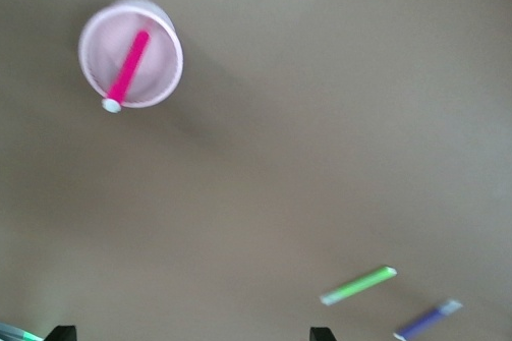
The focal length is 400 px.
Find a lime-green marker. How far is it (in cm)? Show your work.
Location: (385, 273)
Edges: (321, 301), (393, 269)
Size in pixels = √((393 − 321)² + (301 − 269)²) = 79 px
Physical size ≈ 13.5 cm
Depth = focal length × physical size ÷ size in pixels = 400 × 13.5 ÷ 79 = 68.4 cm
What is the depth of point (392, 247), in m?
0.65
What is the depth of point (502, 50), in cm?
49.7
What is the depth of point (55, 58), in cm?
43.9
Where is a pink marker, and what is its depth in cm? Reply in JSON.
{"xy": [116, 96], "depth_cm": 36.6}
